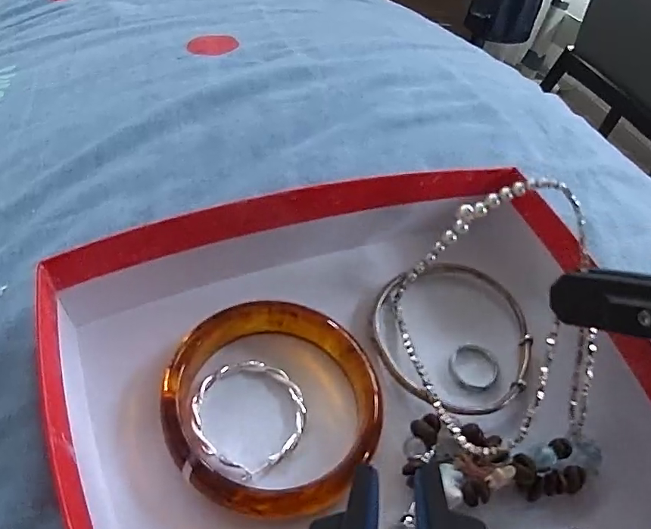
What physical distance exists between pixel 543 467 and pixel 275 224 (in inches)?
5.19

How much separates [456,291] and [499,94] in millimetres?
237

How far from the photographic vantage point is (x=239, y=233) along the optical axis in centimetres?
17.1

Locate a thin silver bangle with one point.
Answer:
(451, 338)

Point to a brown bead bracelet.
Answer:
(505, 457)

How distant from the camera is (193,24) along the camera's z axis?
396 millimetres

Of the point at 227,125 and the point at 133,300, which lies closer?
the point at 133,300

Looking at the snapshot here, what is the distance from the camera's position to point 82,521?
0.318ft

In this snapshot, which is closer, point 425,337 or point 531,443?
point 531,443

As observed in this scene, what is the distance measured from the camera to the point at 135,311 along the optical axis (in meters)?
0.167

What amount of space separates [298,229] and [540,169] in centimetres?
17.7

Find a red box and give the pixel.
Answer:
[50,378]

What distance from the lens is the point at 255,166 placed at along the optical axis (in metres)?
0.238

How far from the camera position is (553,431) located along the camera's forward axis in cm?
15.7

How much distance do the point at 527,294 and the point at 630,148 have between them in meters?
1.587

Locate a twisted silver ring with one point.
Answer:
(250,418)

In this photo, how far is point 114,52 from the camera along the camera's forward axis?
0.342 metres

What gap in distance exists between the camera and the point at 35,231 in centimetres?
19.2

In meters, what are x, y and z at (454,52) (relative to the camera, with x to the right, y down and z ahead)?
(0.117, -0.216, 0.418)

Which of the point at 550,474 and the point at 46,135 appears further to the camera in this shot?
the point at 46,135

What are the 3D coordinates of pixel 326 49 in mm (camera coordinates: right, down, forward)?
(-5, -182, 363)

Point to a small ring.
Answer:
(474, 367)
